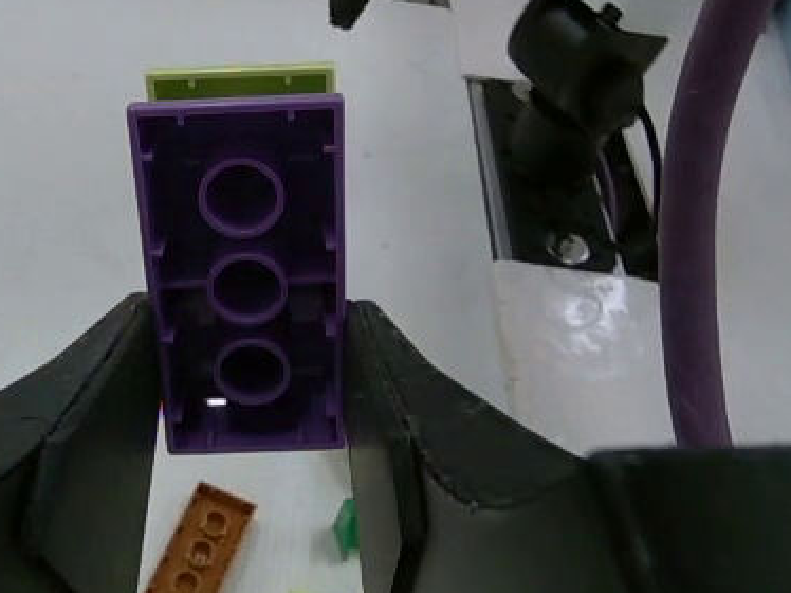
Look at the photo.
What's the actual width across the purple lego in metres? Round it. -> 0.03
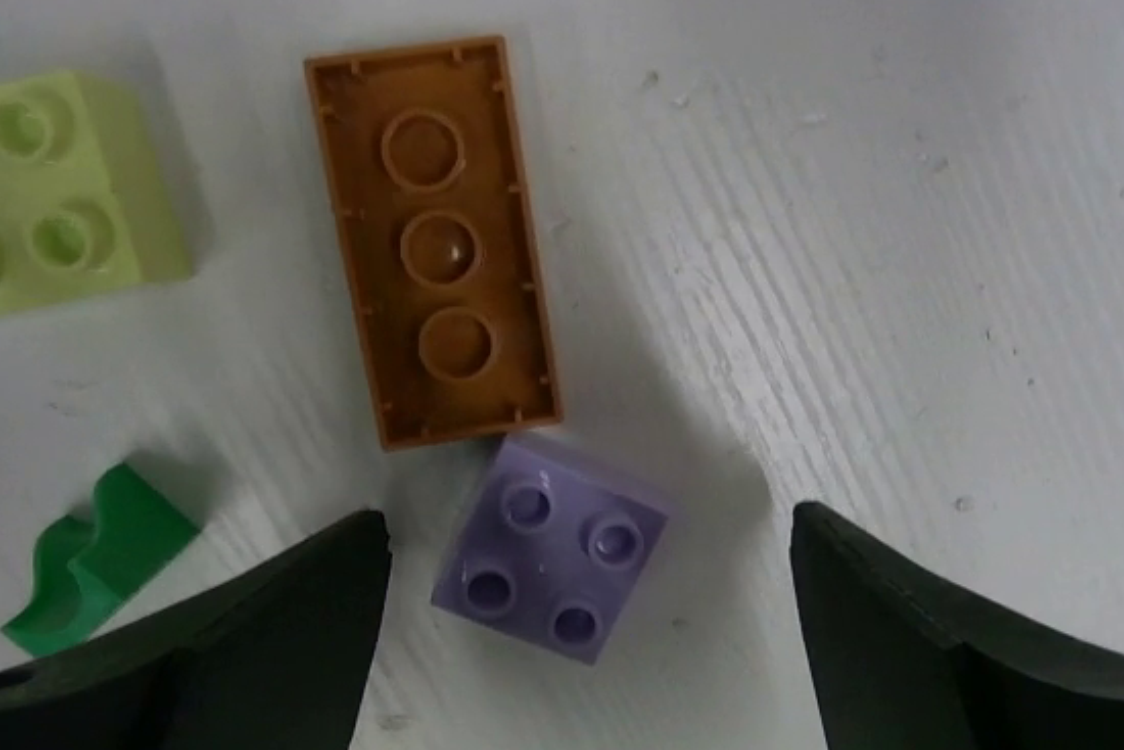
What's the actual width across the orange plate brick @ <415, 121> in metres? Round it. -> 0.03
